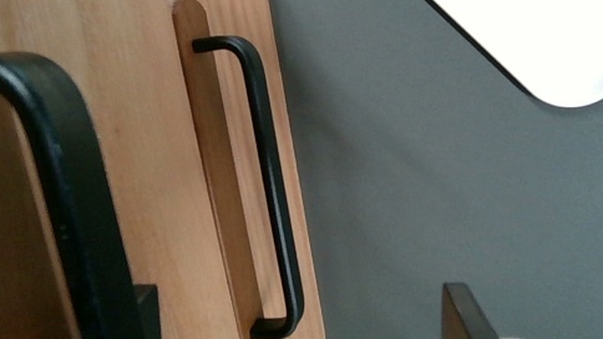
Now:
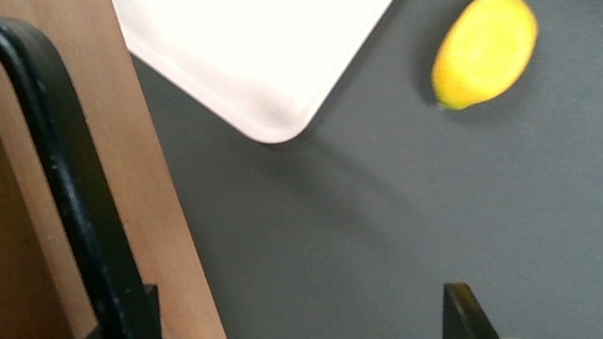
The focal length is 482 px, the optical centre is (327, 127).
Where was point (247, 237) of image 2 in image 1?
[491, 204]
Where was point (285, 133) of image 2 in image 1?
[572, 98]
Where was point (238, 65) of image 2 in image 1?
[532, 11]
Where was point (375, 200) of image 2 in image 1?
out of view
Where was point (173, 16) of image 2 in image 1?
out of view
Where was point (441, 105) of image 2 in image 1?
out of view
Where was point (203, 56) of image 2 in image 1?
out of view
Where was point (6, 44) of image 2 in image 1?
moved
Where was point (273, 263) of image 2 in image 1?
[515, 237]
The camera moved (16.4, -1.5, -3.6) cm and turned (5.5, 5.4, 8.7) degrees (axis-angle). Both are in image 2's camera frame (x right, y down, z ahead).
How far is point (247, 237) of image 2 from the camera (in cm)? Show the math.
In image 1: (491, 204)
Lens distortion: small
With the camera's turn undone = (491, 204) rotated by (-5.5, -5.4, -8.7) degrees = (457, 227)
Parallax in x = 457 − 247 = 210 px
Pixels from centre = 457 − 327 = 130 px
Depth = (focal length × move right − pixels from centre × move ahead) / parallax = (482 × 16.4 − 130 × (-3.6)) / 210 = (7904.8 − (-468)) / 210 = 8372.8 / 210 = 39.9 cm
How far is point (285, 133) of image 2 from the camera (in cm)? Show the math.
In image 1: (572, 98)
Lens distortion: small
With the camera's turn undone = (572, 98) rotated by (-5.5, -5.4, -8.7) degrees = (513, 113)
Parallax in x = 513 − 285 = 228 px
Pixels from centre = 513 − 327 = 186 px
Depth = (focal length × move right − pixels from centre × move ahead) / parallax = (482 × 16.4 − 186 × (-3.6)) / 228 = (7904.8 − (-669.6)) / 228 = 8574.4 / 228 = 37.6 cm
